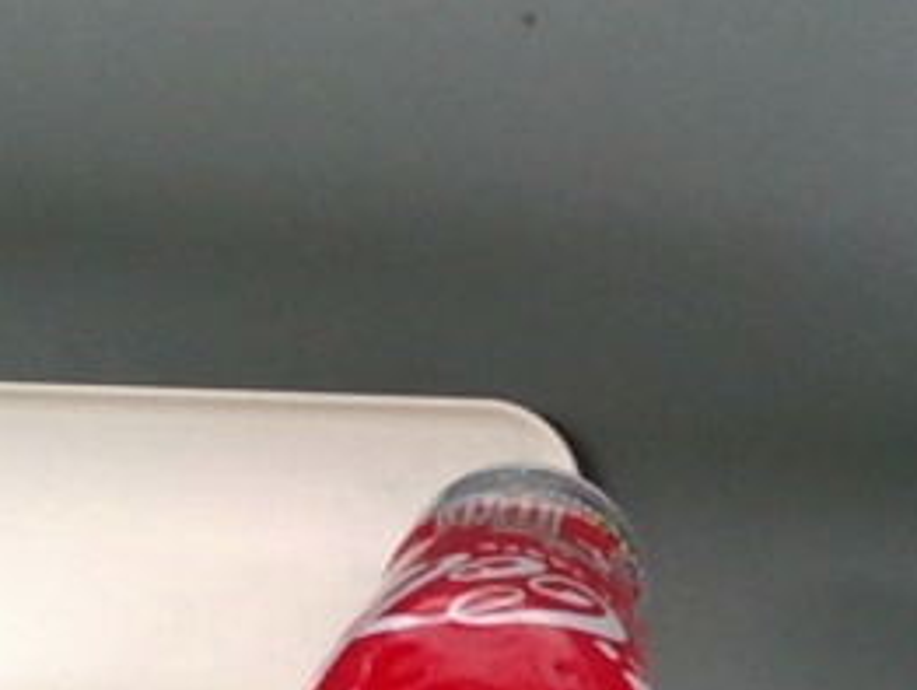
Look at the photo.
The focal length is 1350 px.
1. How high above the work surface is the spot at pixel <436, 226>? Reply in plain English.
Measured up from the work surface, the spot at pixel <436, 226> is at 0.0 centimeters.
